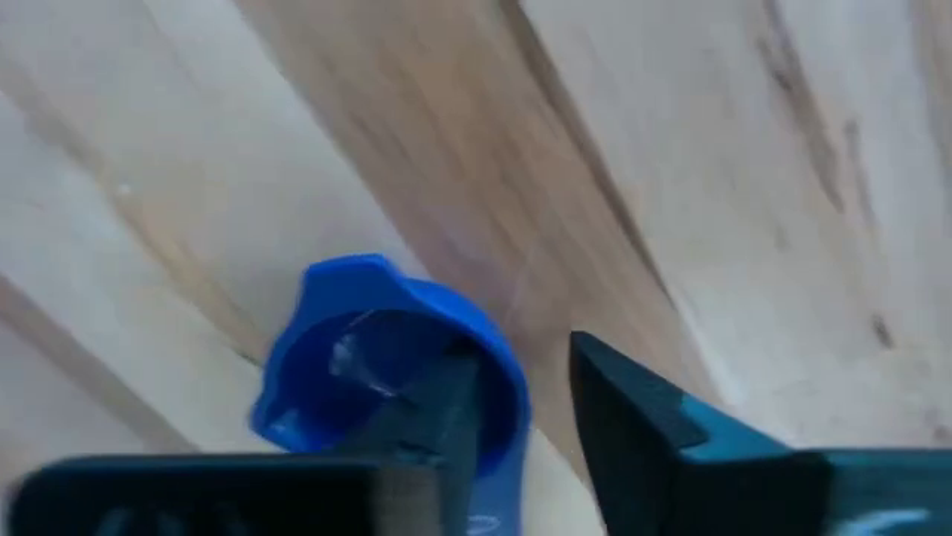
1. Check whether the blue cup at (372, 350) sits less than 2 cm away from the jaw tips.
No.
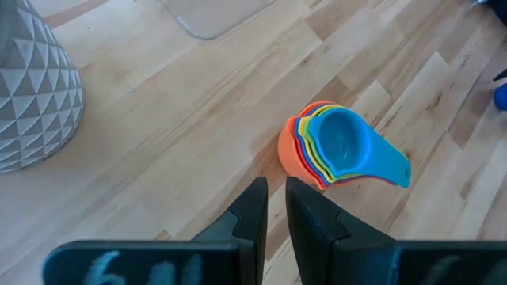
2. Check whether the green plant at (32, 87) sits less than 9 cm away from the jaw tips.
No.
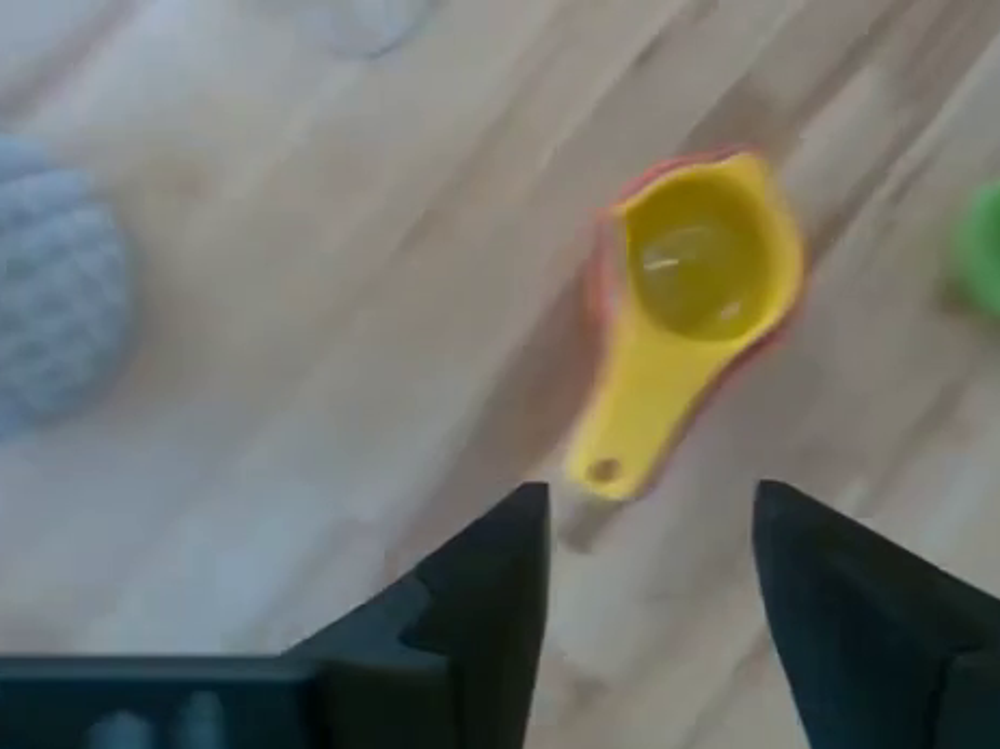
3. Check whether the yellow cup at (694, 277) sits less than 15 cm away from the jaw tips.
No.
